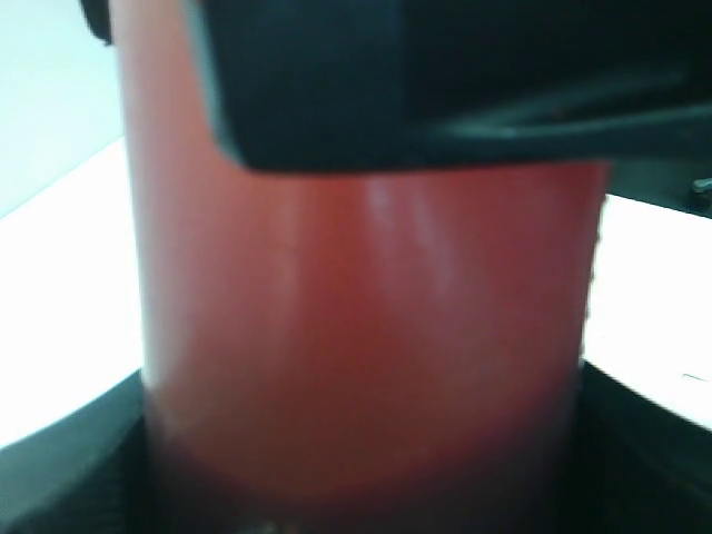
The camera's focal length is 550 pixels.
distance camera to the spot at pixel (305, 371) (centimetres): 7
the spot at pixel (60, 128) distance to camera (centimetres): 62
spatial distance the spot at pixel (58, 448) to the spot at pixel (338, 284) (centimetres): 4
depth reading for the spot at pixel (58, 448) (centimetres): 7
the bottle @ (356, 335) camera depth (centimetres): 7
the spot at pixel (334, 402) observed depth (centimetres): 7
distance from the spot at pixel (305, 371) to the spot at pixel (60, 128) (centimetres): 65
